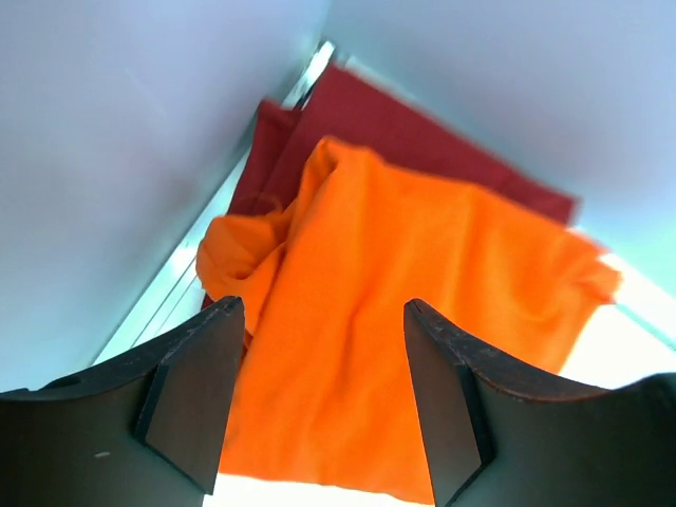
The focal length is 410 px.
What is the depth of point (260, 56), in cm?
23.3
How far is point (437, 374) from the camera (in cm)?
10.5
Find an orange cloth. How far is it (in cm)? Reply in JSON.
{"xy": [374, 237], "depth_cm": 25.3}
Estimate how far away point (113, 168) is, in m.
0.163
